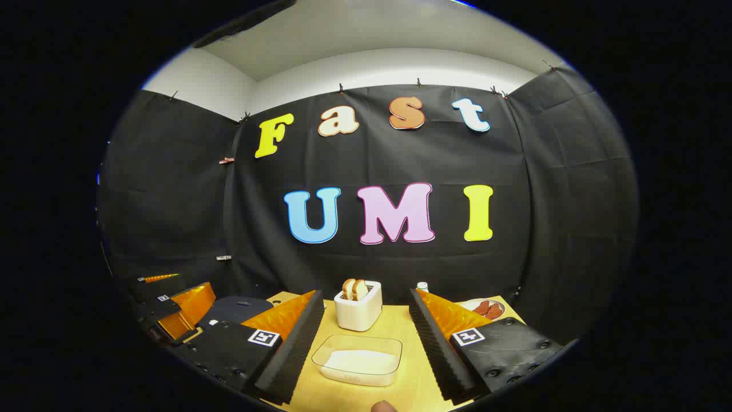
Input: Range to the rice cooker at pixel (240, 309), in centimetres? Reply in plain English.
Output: The estimated depth of the rice cooker at pixel (240, 309) from the camera is 33.9 centimetres.
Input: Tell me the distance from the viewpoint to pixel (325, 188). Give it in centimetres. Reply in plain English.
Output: Pixel (325, 188) has a depth from the camera of 91.3 centimetres.
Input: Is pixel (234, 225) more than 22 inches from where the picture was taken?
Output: yes
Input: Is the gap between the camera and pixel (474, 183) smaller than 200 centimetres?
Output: yes
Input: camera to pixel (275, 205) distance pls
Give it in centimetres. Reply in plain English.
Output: In camera coordinates, pixel (275, 205) has a depth of 91.8 centimetres.
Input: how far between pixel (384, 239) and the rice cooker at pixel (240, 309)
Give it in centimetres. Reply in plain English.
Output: As the crow flies, pixel (384, 239) to the rice cooker at pixel (240, 309) is 69.0 centimetres.
